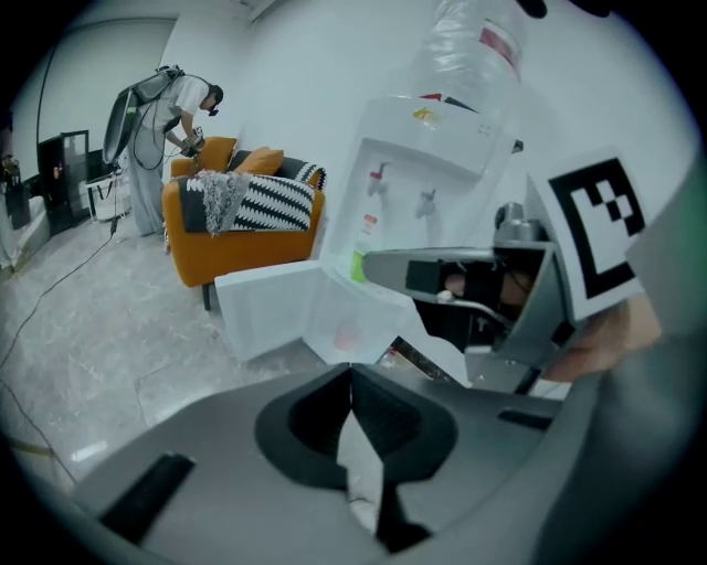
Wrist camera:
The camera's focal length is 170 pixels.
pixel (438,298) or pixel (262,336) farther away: pixel (262,336)
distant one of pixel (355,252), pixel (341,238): pixel (341,238)
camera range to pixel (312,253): 0.972 m
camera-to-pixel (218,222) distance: 0.432 m
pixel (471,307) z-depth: 0.079 m
